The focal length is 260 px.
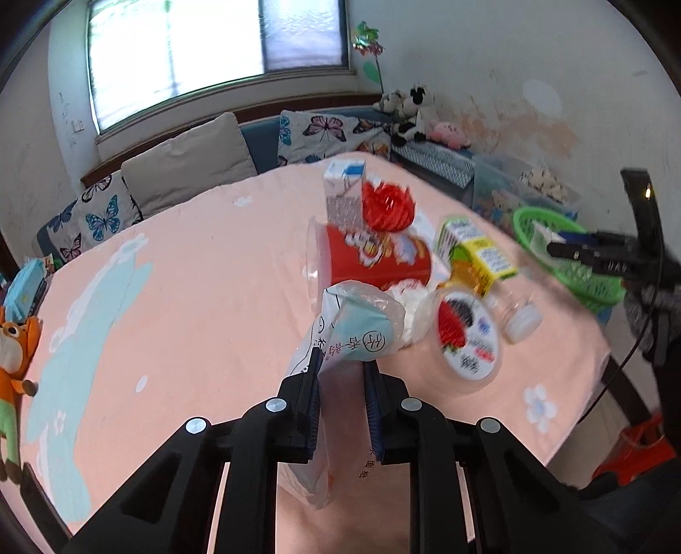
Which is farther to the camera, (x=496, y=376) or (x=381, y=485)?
(x=496, y=376)

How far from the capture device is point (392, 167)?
55.4cm

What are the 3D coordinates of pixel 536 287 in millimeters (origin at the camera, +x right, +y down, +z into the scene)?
(255, -3, 270)

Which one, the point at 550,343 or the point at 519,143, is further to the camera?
the point at 519,143

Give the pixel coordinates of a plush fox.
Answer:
(13, 354)

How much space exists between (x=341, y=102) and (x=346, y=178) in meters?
1.60

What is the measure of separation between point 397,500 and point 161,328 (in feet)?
0.96

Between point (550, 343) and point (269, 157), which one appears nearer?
point (550, 343)

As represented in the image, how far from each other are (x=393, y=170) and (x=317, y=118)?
2.645 feet

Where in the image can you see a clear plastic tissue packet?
(349, 333)

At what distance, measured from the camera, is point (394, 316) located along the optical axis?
11.9cm

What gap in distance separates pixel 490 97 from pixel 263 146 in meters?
1.13

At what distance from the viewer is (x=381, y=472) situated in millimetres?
152

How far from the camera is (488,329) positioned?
0.20 m

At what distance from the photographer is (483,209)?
0.91 metres

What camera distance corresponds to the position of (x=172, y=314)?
0.885ft

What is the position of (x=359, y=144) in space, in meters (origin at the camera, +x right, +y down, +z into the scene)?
(0.101, -0.729, 1.167)

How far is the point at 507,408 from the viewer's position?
6.85 inches

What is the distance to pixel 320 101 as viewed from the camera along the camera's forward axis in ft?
4.41
